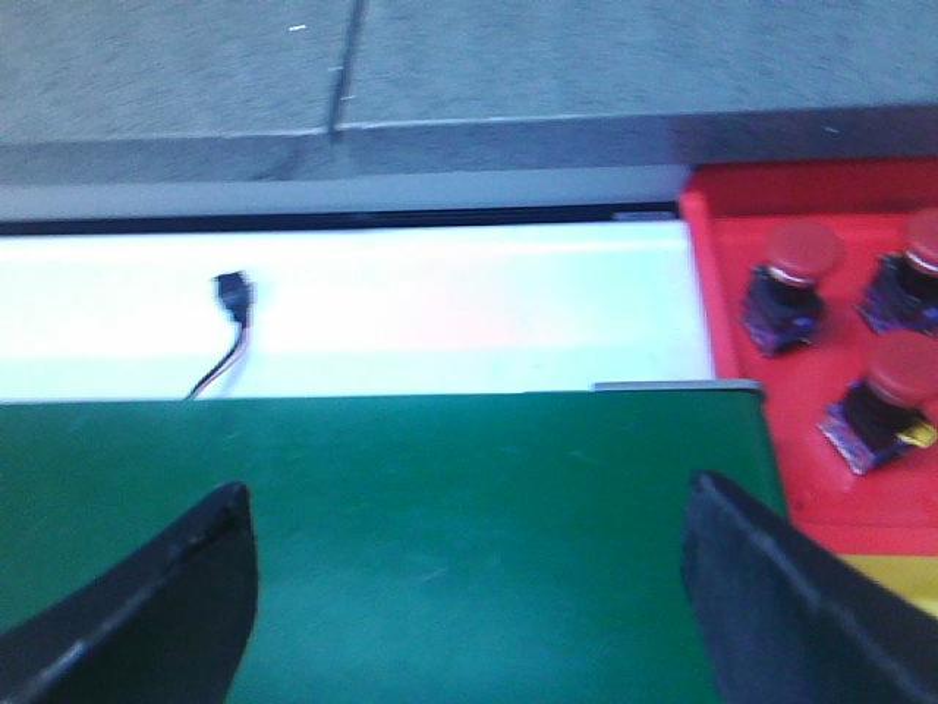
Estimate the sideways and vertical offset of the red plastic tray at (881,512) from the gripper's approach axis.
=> 20.2 cm right; 13.8 cm down
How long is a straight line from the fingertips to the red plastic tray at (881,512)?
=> About 32.4 cm
